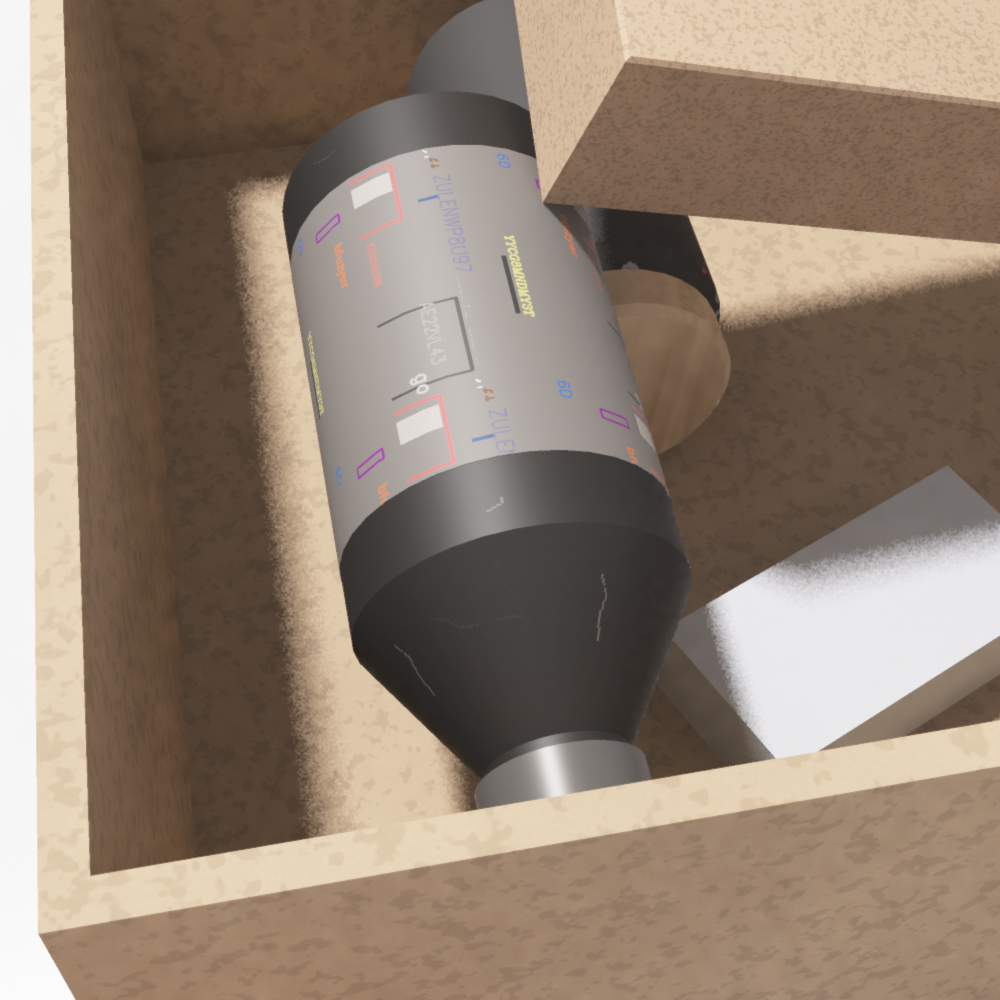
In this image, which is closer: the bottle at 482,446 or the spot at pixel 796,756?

spot at pixel 796,756

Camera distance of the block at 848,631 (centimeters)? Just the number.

34

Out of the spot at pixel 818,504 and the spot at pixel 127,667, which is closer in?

spot at pixel 127,667

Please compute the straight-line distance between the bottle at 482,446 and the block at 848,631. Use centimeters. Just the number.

11

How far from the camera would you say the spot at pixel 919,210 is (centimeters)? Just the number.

33

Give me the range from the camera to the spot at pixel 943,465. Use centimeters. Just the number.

40

